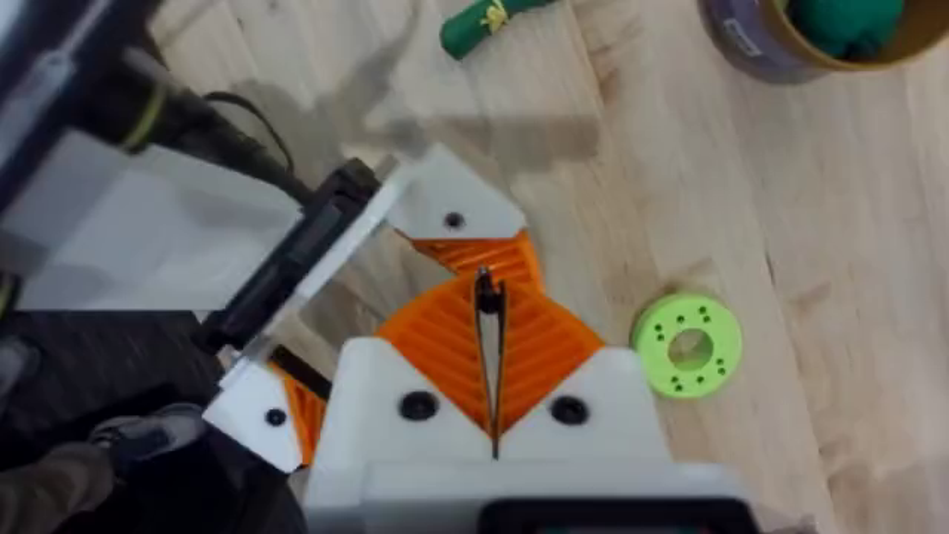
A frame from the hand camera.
Please report the distance between the lens and the small dark screw located at (420, 402). In cm, please. Tell me briefly.
=> 14.0 centimeters, roughly.
Please check if the green disc's width goes beyond 6.4 centimeters. Write 1 for yes and 0 for no.
=> 1
In three-dimensional space, how far apart are the green disc located at (687, 333) and the small dark screw located at (420, 402)? In cm, please. Tell me briefly.
=> Straight line: 36.9 centimeters.
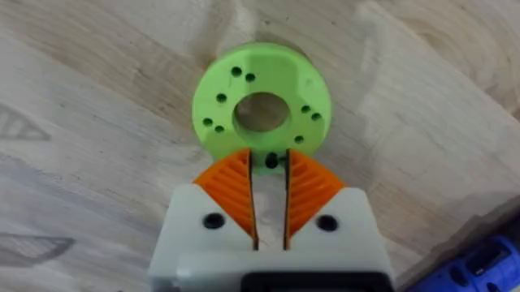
Please report the distance between the lens and the green disc. In cm, please. Tell me briefly.
=> 18.8 centimeters, roughly.
